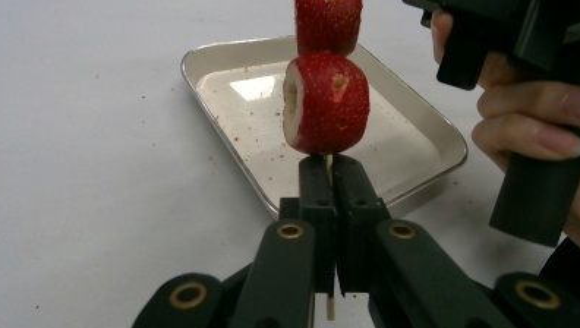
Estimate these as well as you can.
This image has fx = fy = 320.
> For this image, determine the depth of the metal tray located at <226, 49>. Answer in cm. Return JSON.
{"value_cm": 21.5}
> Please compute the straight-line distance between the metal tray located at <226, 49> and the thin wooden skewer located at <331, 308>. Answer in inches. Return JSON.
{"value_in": 7.2}
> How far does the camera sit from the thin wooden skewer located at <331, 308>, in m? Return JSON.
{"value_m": 0.087}
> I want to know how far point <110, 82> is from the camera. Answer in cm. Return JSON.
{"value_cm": 19.2}
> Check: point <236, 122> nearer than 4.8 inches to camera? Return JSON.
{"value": false}
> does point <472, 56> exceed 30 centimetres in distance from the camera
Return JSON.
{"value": false}
